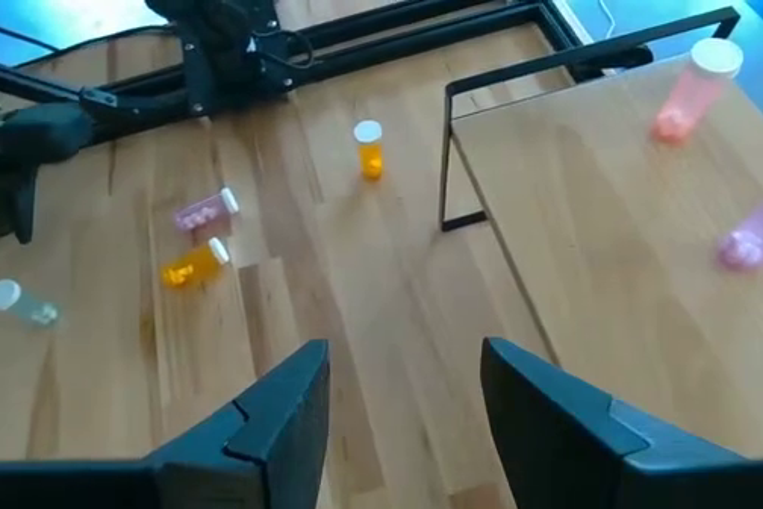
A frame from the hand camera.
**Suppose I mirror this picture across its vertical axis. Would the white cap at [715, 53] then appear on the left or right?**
left

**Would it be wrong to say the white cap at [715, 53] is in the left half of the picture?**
yes

